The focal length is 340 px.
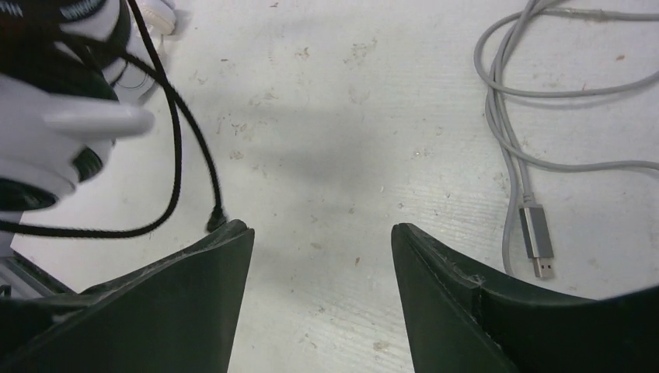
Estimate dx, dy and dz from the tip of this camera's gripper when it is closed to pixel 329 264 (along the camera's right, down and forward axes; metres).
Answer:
(0.005, 0.050, 0.142)

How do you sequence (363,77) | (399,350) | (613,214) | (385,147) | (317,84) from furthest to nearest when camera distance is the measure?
(317,84)
(363,77)
(385,147)
(399,350)
(613,214)

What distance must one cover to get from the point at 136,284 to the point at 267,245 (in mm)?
255

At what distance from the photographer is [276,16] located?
40.4cm

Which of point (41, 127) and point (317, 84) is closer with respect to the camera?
point (41, 127)

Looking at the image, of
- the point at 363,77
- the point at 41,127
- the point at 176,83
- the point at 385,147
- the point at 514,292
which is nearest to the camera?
the point at 514,292

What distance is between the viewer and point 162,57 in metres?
0.50

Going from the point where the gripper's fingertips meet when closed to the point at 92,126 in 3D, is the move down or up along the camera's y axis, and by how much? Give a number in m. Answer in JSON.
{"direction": "up", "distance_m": 0.041}

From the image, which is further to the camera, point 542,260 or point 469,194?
point 469,194

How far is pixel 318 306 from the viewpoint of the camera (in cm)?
28.7

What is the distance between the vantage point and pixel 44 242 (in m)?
0.53

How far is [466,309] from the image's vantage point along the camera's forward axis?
2.84 inches

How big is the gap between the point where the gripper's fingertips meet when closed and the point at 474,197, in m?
0.15

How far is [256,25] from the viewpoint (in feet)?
1.37

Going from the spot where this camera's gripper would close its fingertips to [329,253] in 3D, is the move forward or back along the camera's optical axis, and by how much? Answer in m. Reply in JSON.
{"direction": "forward", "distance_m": 0.144}

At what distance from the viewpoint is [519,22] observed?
0.856 ft

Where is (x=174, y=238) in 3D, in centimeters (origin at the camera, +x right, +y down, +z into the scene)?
(-17.8, 6.1, 39.2)

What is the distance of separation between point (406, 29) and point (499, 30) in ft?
0.27

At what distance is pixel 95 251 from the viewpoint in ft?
1.51

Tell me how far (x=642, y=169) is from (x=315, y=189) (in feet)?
0.77

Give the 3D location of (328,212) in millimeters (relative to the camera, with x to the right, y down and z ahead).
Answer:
(1, 24, 304)

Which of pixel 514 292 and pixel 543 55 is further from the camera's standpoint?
pixel 543 55

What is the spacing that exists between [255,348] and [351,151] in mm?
199

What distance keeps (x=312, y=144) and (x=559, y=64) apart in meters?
0.21

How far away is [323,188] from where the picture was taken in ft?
1.03

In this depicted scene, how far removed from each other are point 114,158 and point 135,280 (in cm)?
49.8

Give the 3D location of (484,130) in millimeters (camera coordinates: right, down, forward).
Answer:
(121, -42, 259)
